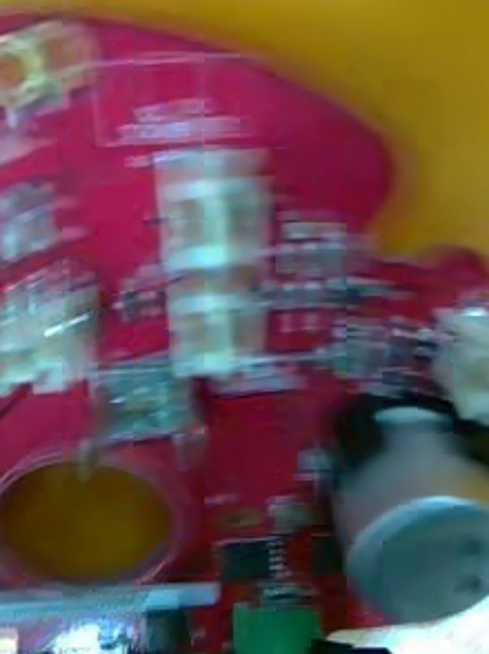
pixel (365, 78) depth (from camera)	8.8 cm
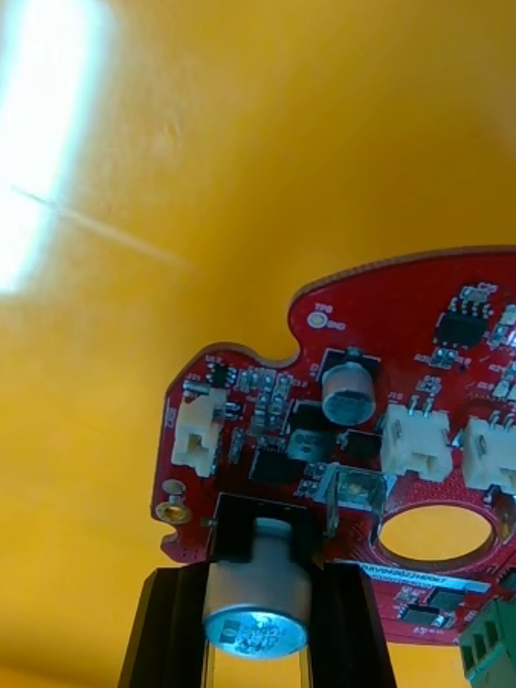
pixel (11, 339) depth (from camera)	12.1 cm
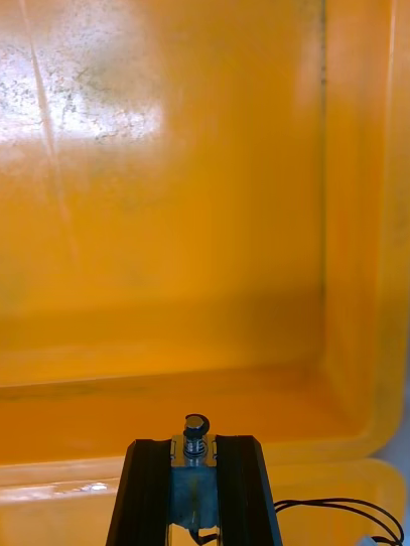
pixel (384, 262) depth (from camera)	17.6 cm
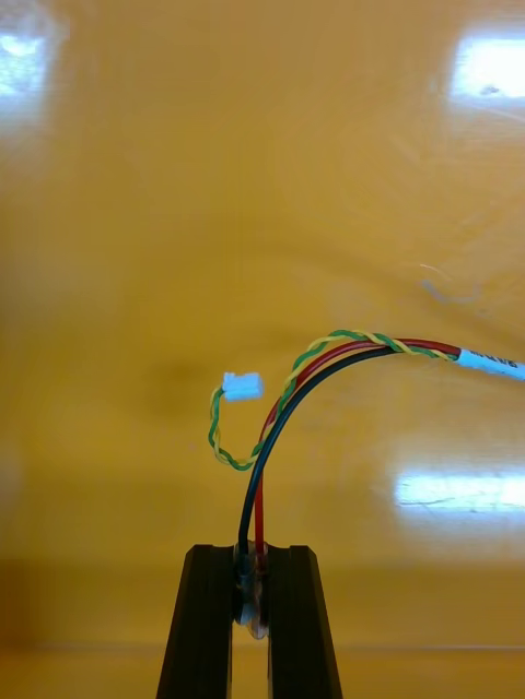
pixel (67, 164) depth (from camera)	10.7 cm
